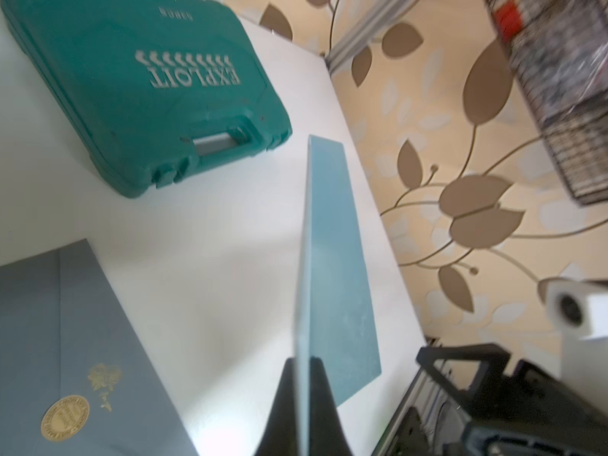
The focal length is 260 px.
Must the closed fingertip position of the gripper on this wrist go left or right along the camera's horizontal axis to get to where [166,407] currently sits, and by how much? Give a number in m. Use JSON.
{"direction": "left", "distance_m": 0.121}

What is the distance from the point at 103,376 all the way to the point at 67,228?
11.7cm

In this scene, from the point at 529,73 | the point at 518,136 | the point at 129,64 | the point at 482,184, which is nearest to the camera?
the point at 129,64

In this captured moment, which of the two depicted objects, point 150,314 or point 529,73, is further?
point 529,73

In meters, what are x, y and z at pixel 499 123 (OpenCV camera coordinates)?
(0.382, -0.191, 0.495)

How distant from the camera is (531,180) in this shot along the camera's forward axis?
476mm

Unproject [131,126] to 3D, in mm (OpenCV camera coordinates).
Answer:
(-149, -82, 220)

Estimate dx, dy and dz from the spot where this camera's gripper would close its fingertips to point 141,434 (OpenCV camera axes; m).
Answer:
(-0.132, 0.107, 0.112)

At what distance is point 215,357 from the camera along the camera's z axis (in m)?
0.262

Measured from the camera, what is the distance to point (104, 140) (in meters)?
0.207

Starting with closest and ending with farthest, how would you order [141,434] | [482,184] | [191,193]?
[141,434] < [191,193] < [482,184]

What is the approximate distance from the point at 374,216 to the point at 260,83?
35.6 cm

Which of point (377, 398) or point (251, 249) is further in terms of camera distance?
point (377, 398)

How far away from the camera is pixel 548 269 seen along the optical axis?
47.9cm

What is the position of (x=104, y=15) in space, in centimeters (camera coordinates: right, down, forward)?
(-18.1, -18.0, 22.9)

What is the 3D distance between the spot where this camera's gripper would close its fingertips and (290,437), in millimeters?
35

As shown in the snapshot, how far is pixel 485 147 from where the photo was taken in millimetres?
515

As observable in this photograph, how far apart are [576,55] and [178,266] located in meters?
0.521

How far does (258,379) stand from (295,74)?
0.517 meters

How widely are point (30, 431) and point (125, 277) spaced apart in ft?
0.349

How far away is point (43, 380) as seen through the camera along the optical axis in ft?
0.592

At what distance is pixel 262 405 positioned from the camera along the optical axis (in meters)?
0.281

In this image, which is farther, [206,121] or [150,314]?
[206,121]

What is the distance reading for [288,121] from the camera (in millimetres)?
371

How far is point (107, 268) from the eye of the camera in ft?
0.731

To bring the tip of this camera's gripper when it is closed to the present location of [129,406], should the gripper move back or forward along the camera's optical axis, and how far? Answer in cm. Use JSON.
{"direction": "forward", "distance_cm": 11.1}

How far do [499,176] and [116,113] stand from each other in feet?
2.040
